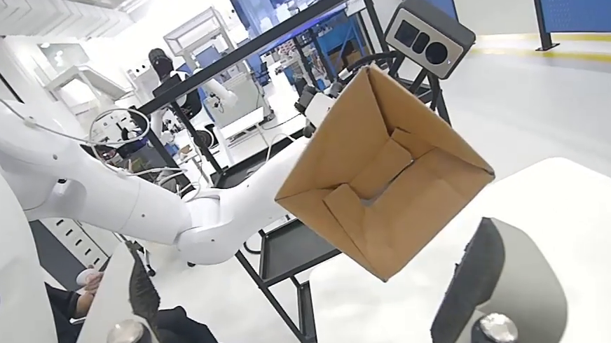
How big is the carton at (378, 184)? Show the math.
True size ≈ 9.0 cm
Edge pixels: (332, 244), (435, 114)
Apparent size = sqrt((435 - 332)^2 + (244 - 114)^2) = 166 px
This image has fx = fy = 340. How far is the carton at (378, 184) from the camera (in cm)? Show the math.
Distance = focal length * true size / apparent size = 340 * 9.0 / 166 = 18.4 cm
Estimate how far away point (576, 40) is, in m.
2.98
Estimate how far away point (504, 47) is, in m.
3.80
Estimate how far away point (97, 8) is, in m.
5.11
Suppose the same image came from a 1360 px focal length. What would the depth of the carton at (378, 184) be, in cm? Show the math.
Distance = focal length * true size / apparent size = 1360 * 9.0 / 166 = 73.7 cm
